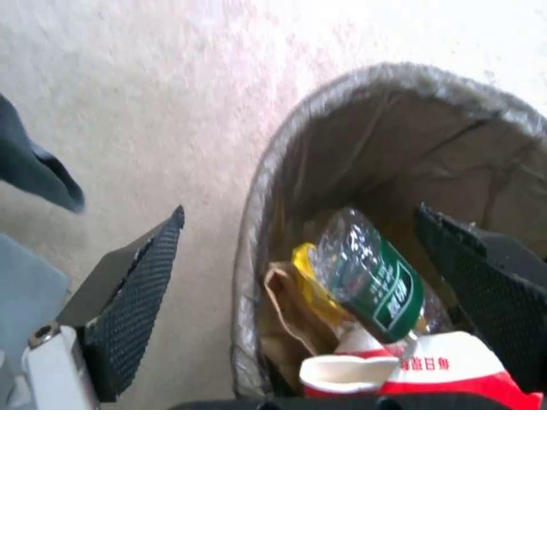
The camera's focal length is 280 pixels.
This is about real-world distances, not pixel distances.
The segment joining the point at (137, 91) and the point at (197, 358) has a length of 34 cm.
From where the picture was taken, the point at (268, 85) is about 53 cm away.
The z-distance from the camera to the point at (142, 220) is 42 cm.
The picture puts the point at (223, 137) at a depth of 48 cm.
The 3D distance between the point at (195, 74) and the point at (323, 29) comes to 28 cm.
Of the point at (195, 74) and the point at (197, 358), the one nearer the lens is the point at (197, 358).
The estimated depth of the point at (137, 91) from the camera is 48 cm.
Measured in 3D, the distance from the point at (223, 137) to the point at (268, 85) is 12 cm.
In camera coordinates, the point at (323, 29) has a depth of 60 cm.
